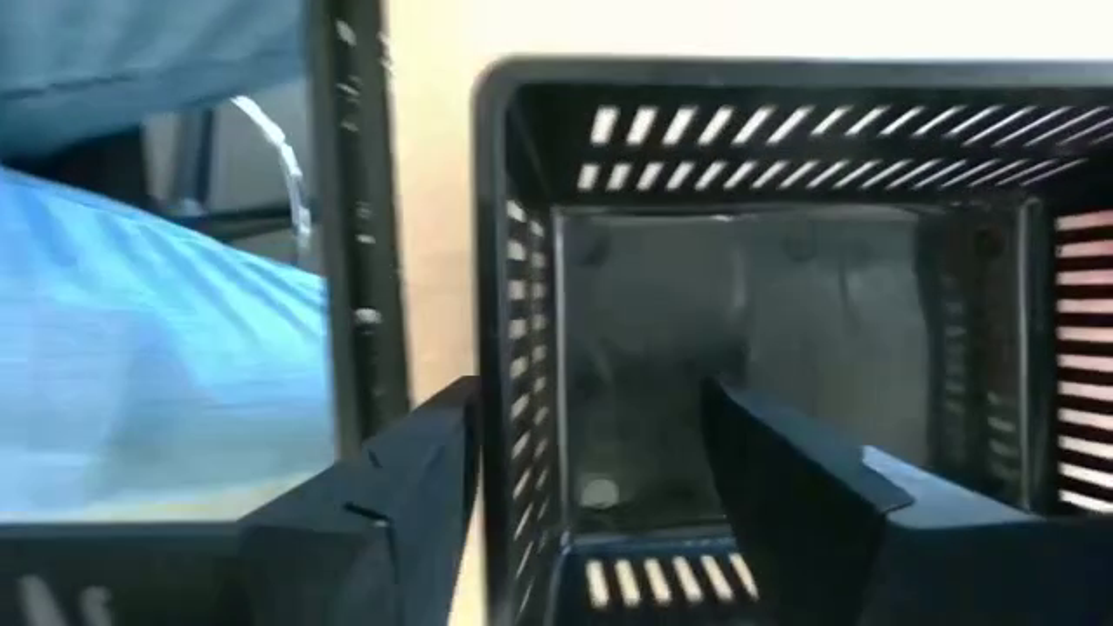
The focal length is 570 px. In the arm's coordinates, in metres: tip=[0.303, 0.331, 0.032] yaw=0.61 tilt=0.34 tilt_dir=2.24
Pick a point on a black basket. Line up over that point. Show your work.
Black basket: at (800, 296)
Spot straight below the gripper: (598, 384)
Gap right in the image ≈ 0.052 m
Gap up in the image ≈ 0.022 m
Image right, in the arm's axes = (cos(yaw), sin(yaw)) = (cos(0.61), sin(0.61)) = (0.820, 0.573)
Image up, in the arm's axes = (-sin(yaw), cos(yaw)) = (-0.573, 0.820)
Move = gap right * image right + gap up * image up = 0.052 * (0.820, 0.573) + 0.022 * (-0.573, 0.820) = (0.030, 0.048) m
Goal = tip + move = (0.303, 0.331) + (0.030, 0.048) = (0.333, 0.379) m
Distance to move = sqrt(0.030^2 + 0.048^2) = 0.057 m
Lined up before the move (within 0.02 m)? 0.057 >= 0.02, so no
